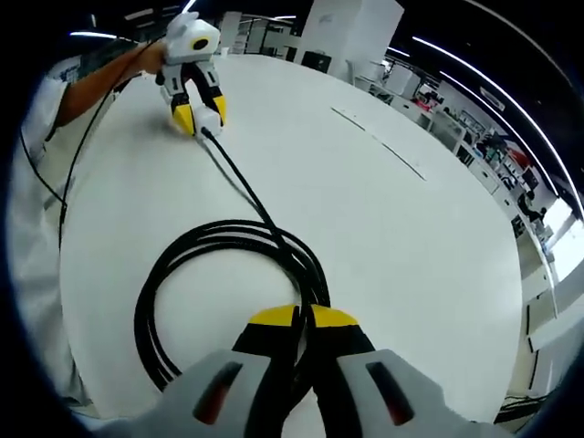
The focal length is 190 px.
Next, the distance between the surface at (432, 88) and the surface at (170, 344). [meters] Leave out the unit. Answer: 7.826
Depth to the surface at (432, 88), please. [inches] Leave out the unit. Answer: 168.2
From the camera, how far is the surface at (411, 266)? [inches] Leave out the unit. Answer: 7.2
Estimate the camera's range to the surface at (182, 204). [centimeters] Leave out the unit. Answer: 15.8
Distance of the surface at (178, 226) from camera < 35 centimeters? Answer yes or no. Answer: yes
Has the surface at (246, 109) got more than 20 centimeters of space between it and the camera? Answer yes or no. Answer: yes
